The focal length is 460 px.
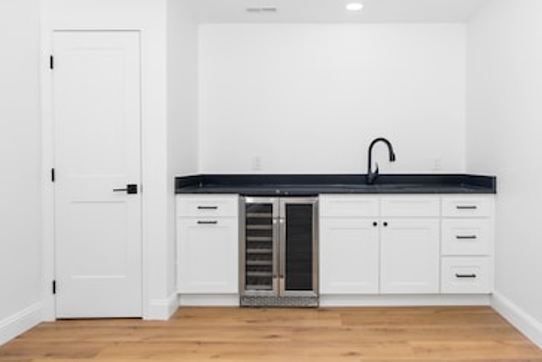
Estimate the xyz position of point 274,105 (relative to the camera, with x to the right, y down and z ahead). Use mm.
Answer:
(50, -720, 4397)

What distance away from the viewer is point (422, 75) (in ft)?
13.9

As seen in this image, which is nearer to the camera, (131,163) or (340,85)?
(131,163)

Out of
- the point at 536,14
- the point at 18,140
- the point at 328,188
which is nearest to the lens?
the point at 536,14

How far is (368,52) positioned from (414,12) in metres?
0.56

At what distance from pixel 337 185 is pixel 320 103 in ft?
2.61

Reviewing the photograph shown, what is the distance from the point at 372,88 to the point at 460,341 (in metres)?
2.39

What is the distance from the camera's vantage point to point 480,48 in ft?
12.5

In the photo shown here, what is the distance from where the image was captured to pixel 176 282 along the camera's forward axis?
12.4 feet

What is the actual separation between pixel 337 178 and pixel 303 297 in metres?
1.19

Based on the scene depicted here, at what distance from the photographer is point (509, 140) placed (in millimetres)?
3203

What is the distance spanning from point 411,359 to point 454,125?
2424 millimetres

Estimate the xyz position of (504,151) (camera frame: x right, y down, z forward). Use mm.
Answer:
(1758, -224, 3326)

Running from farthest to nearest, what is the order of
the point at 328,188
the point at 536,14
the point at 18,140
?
the point at 328,188
the point at 18,140
the point at 536,14

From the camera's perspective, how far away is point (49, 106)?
11.5ft

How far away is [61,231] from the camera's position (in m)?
3.55

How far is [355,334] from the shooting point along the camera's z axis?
312 centimetres

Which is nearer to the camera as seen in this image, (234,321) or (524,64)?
(524,64)

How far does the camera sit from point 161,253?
3528 millimetres

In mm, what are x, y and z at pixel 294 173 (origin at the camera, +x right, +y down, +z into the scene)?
(234, -71, 4397)

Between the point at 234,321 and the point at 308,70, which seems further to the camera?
the point at 308,70

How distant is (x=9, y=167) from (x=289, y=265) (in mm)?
2077

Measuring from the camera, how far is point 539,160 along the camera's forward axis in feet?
8.98
